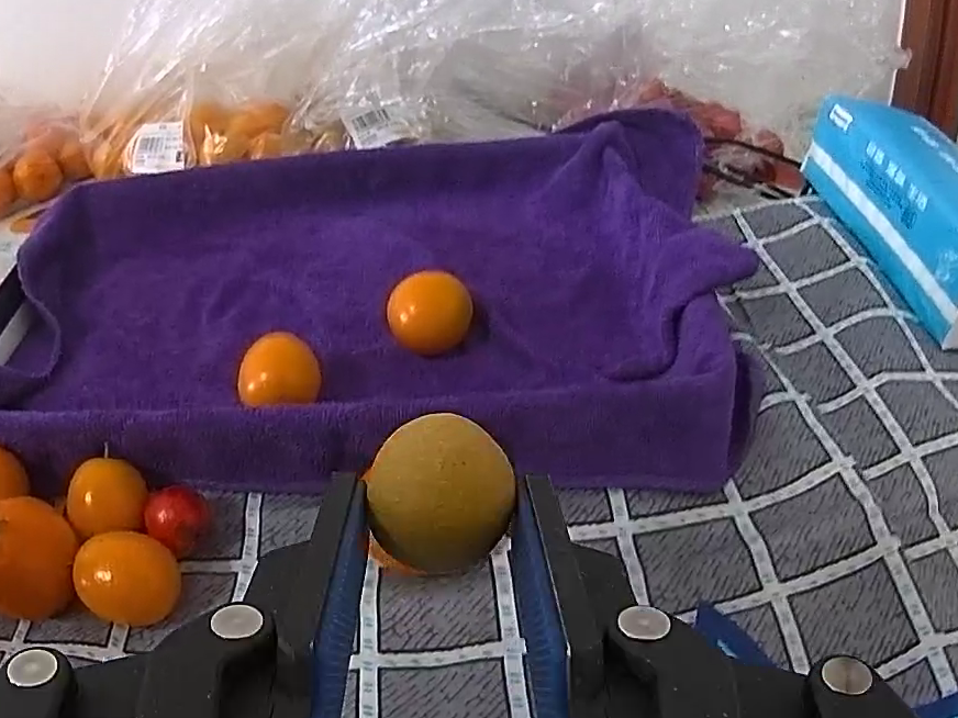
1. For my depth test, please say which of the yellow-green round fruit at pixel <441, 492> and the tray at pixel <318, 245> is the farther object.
tray
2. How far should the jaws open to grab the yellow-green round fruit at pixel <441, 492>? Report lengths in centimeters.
2.6
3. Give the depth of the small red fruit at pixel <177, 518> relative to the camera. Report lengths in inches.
8.1
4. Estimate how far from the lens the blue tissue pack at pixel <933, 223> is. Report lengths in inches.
9.9
